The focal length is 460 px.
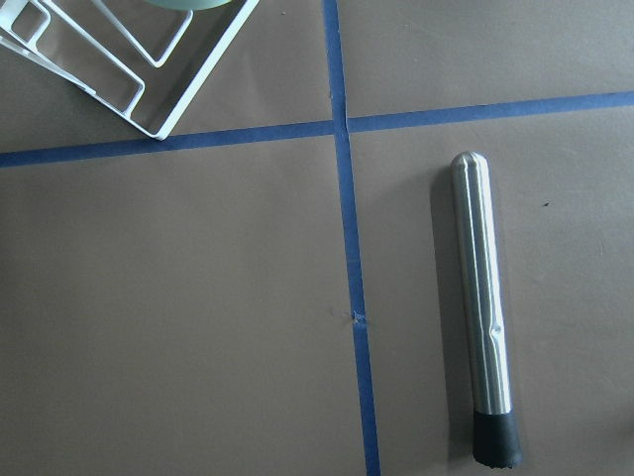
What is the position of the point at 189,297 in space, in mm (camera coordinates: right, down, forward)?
(-89, 39, 322)

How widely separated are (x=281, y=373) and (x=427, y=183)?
16.7cm

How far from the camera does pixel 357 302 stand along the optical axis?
1.057ft

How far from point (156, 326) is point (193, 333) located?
0.088ft

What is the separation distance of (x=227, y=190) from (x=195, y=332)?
0.333 feet

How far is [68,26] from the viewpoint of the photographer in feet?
1.02

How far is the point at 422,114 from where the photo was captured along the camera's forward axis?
0.32 meters

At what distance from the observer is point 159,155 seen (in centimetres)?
31.7

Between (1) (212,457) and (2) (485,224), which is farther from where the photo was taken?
(1) (212,457)

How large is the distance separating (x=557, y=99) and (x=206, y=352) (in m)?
0.30

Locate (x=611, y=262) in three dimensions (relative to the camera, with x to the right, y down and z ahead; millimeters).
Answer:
(205, 15, 321)

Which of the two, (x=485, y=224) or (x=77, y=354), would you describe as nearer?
(x=485, y=224)

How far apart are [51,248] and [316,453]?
0.772 ft

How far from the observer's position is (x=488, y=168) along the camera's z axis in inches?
12.50

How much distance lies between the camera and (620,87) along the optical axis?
314mm

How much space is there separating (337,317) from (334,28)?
0.20 m

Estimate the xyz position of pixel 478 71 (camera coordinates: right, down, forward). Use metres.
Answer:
(0.110, -0.115, 0.314)

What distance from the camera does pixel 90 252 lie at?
0.32 meters

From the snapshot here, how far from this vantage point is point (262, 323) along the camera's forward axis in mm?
323

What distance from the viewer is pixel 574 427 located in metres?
0.33
